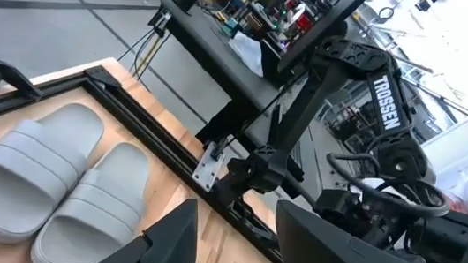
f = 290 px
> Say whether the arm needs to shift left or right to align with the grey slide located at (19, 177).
Left
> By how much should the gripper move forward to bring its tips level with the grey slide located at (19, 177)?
Roughly 19.0 centimeters
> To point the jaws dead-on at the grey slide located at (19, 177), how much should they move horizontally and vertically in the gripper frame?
Left: 22.3 centimeters, down: 6.8 centimeters
